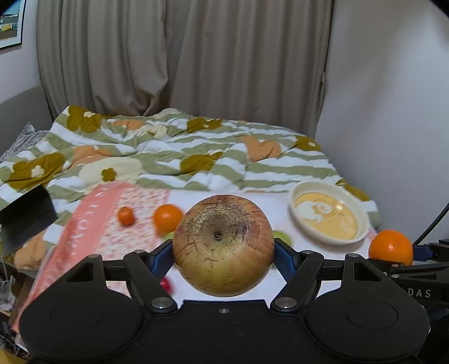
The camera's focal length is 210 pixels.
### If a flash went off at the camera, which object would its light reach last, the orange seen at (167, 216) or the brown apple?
the orange

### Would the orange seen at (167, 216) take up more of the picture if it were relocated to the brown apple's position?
yes

